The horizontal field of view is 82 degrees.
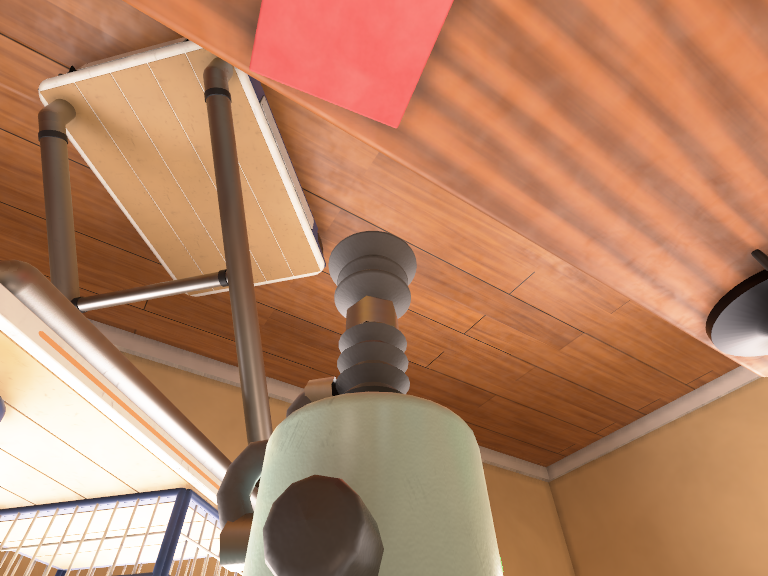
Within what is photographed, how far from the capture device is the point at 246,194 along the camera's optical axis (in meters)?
1.257

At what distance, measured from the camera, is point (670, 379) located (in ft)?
7.096

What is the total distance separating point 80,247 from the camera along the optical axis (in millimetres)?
1551

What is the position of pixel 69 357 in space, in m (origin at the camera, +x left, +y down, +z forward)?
(0.330, 0.073, 0.461)

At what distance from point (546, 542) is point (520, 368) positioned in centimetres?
111.9

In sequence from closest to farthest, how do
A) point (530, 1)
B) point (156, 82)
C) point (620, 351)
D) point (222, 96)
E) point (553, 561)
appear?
1. point (530, 1)
2. point (222, 96)
3. point (156, 82)
4. point (620, 351)
5. point (553, 561)

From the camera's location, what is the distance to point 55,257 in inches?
38.63

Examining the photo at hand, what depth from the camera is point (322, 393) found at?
9.3cm

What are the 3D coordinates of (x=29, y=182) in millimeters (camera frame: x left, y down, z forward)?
(1109, -330, 1375)

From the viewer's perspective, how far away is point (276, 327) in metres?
1.855

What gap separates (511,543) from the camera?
90.49 inches

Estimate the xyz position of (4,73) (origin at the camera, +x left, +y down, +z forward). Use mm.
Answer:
(999, -565, 1158)

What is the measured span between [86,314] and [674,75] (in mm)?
2032

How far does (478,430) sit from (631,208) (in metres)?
2.096

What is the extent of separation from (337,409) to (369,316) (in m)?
0.035

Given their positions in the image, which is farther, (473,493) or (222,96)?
(222,96)

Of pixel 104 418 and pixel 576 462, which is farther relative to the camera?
pixel 576 462

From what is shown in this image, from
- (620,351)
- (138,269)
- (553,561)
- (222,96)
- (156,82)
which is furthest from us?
(553,561)

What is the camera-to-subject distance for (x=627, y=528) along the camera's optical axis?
226.4 centimetres

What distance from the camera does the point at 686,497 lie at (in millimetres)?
2093

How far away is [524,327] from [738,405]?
1.138 m

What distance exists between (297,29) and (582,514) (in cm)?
285.6

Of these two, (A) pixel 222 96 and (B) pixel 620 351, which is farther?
(B) pixel 620 351
